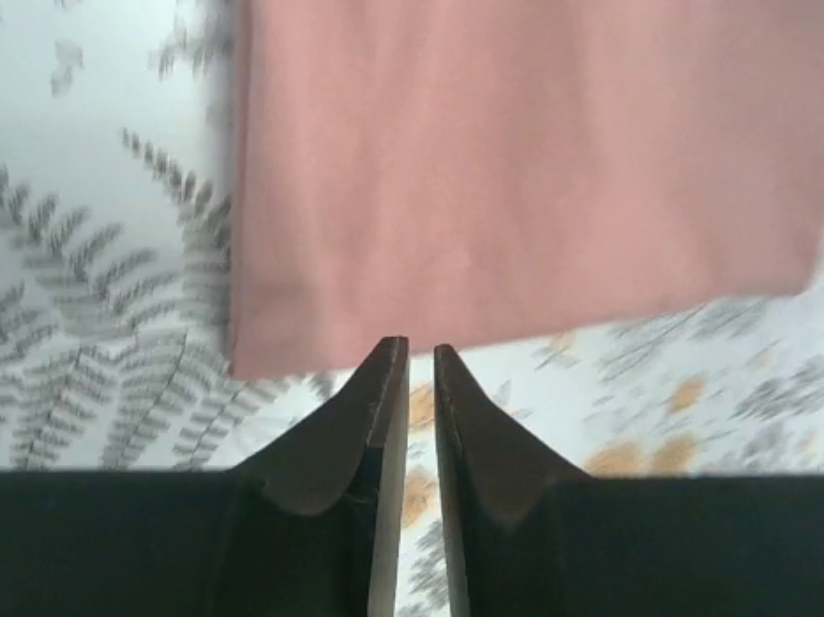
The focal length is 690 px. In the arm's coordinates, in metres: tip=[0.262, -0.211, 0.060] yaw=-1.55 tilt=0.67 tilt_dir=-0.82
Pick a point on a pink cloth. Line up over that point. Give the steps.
Pink cloth: pixel (554, 81)
Going straight down, the gripper lands at: (332, 279)
Offset right in the picture ≈ 0.065 m
Offset up in the picture ≈ 0.047 m
Picture right, in the arm's axes = (cos(yaw), sin(yaw)) = (cos(-1.55), sin(-1.55)) = (0.021, -1.000)
Picture up, in the arm's axes = (-sin(yaw), cos(yaw)) = (1.000, 0.021)
Move = offset right × picture right + offset up × picture up = 0.065 × (0.021, -1.000) + 0.047 × (1.000, 0.021) = (0.048, -0.064) m
Goal = tip + move = (0.262, -0.211) + (0.048, -0.064) = (0.310, -0.275) m
Distance to move = √(0.048² + (-0.064)²) = 0.080 m
Already lined up (within 0.02 m)? 0.080 ≥ 0.02, so no
